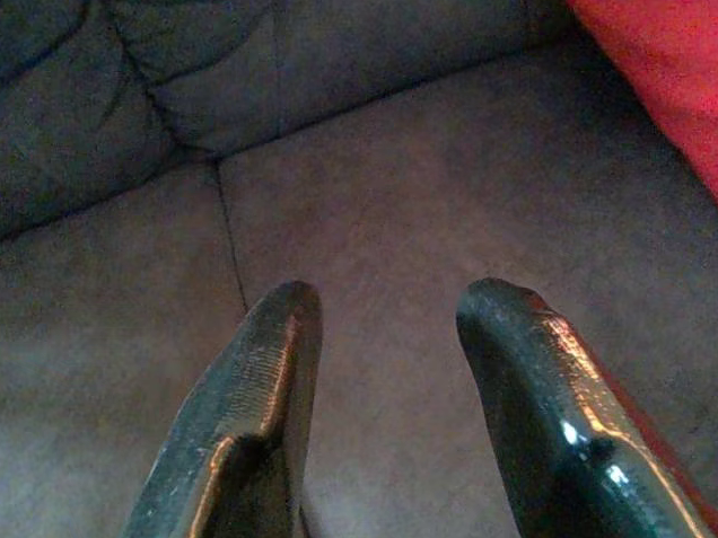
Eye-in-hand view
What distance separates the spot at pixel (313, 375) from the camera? 8.4 centimeters
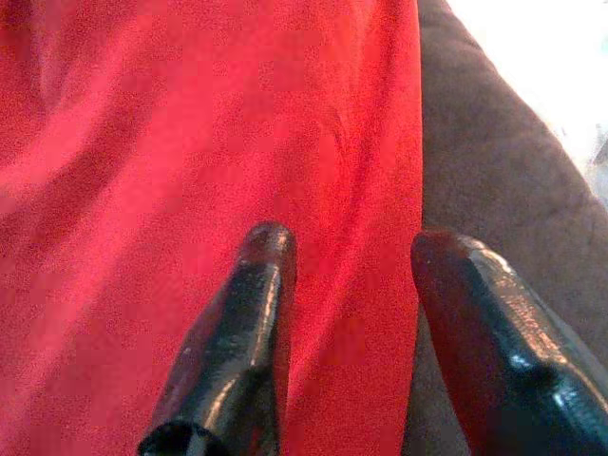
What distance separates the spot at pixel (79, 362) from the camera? 14.2 centimeters
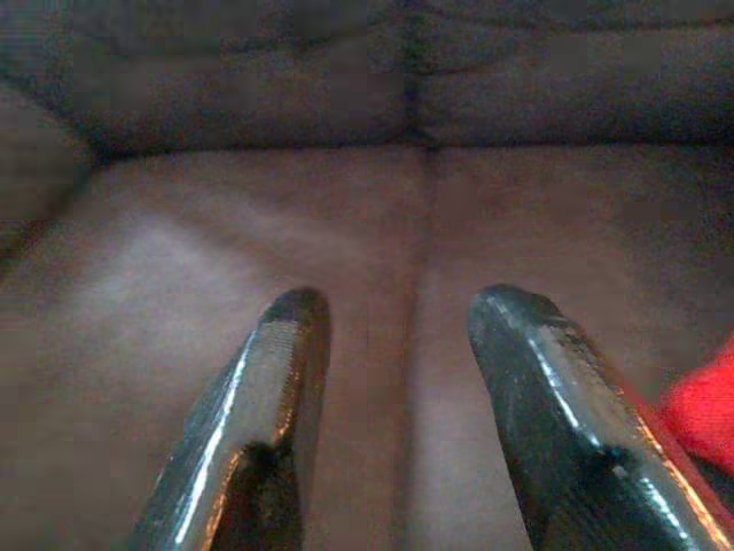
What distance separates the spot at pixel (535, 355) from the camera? 6.9 centimeters
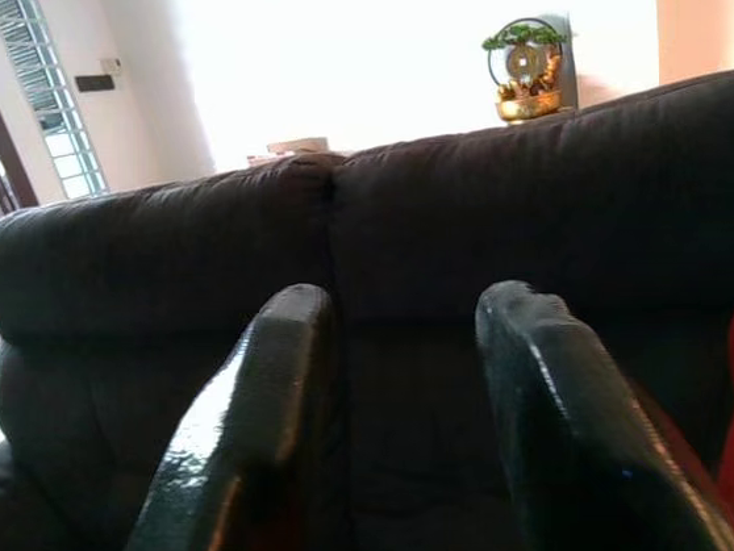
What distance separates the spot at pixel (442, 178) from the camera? 56.5 centimeters
